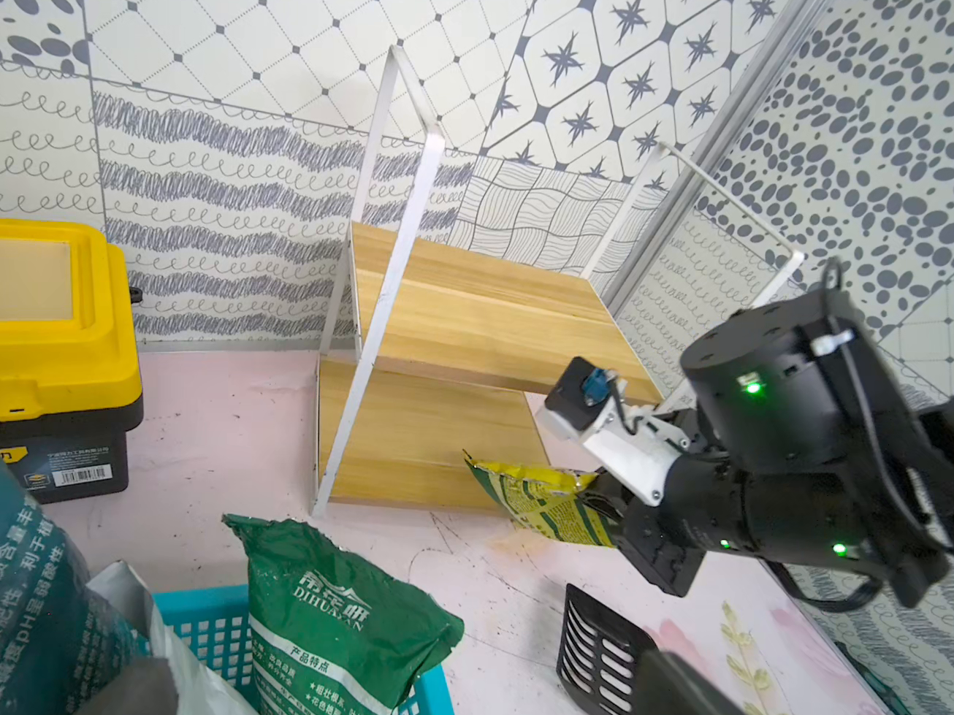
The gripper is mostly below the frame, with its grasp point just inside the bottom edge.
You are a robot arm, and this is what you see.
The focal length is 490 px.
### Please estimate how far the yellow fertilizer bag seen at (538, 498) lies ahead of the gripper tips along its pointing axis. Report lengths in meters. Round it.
0.27 meters

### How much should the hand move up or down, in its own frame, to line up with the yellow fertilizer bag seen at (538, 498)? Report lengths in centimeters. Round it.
Down 16 centimeters

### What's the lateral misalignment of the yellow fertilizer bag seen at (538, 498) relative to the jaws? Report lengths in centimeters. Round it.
Right 11 centimeters

